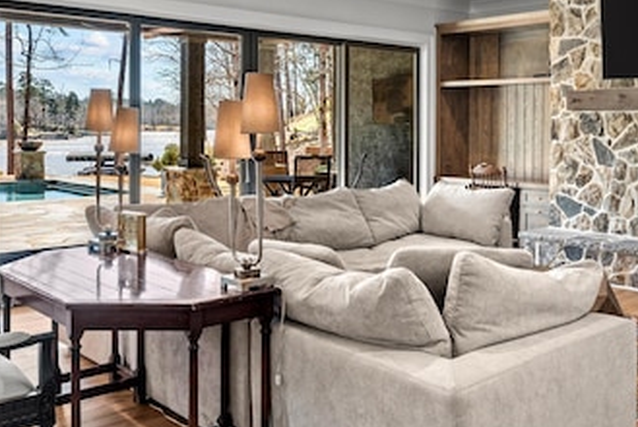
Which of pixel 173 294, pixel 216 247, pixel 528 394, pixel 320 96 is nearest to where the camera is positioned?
pixel 528 394

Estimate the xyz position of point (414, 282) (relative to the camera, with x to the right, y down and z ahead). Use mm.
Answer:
(303, 217, 2419)

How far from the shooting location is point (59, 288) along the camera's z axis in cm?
292

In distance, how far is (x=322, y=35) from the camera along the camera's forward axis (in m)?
7.22

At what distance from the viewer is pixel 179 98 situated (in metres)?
6.45

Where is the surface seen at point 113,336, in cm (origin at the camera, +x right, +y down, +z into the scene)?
(-96, 58, 378)

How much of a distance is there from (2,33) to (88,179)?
1203mm

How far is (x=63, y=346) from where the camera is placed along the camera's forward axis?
460 centimetres

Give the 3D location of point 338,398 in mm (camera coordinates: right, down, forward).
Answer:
(68, 603, 2541)

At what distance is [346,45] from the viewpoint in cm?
765

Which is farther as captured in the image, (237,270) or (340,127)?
(340,127)

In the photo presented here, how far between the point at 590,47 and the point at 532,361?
15.8 feet

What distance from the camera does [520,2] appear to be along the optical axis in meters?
7.88

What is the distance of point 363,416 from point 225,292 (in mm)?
680

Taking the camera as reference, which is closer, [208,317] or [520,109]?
[208,317]

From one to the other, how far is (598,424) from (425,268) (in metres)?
0.84

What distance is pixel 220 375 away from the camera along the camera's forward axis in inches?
123

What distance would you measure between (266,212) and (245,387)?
228cm

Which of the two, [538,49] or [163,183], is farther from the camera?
[538,49]

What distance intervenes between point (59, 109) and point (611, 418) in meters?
4.56

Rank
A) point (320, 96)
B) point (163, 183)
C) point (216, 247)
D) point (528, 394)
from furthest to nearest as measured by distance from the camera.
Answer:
point (320, 96), point (163, 183), point (216, 247), point (528, 394)

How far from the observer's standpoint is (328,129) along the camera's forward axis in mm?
7718

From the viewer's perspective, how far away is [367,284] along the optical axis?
2.49 metres
